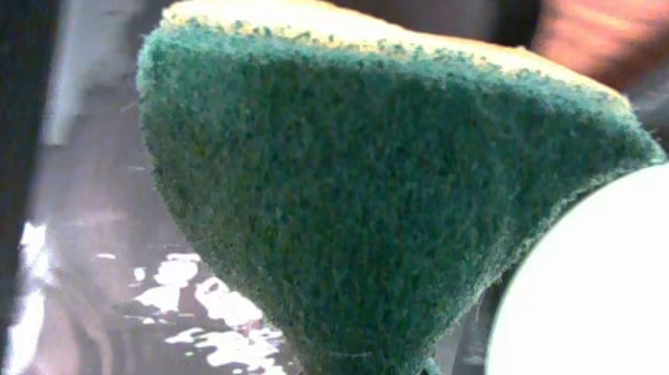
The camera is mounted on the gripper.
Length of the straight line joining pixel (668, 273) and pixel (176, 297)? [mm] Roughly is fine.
234 millimeters
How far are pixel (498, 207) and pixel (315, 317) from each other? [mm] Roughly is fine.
29 millimeters
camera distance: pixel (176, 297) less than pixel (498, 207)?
no
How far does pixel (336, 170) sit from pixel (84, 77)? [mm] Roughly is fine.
186 millimeters
